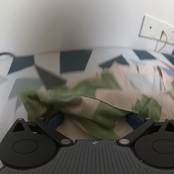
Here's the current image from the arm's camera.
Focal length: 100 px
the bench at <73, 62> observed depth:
27.6 cm.
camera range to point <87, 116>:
13.2 cm.
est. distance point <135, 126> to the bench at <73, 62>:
22.9 cm.
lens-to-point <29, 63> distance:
27.9 cm.
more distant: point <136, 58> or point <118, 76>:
Point <136, 58>.
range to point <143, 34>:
30.7 cm.
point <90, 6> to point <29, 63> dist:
25.8 cm.
